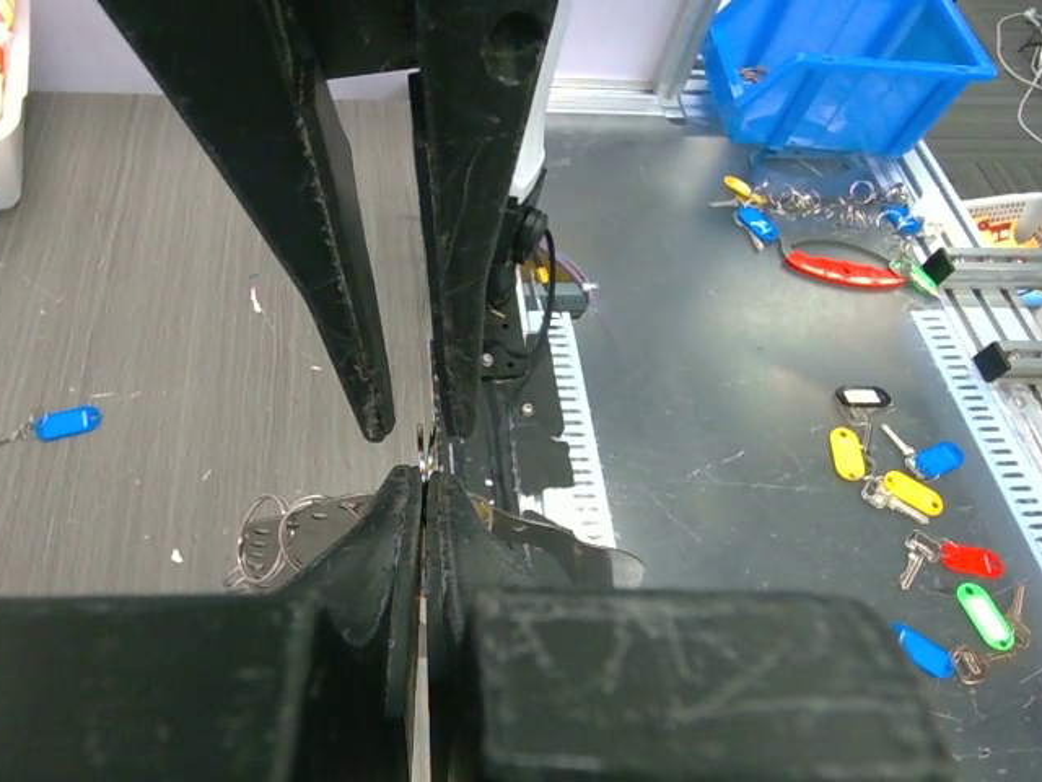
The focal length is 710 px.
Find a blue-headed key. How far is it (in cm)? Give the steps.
Position in the image: (65, 424)
Endpoints: (32, 431), (102, 415)
Apparent size = √((102 - 32)² + (431 - 415)²) = 72 px
Real size ≈ 5.3 cm
Distance from the camera = focal length · real size / apparent size = 710 · 5.3 / 72 = 52.3 cm
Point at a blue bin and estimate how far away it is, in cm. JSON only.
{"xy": [849, 65], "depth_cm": 68.2}
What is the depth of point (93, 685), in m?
0.032
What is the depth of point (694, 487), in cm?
55.5
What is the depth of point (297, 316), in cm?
61.6
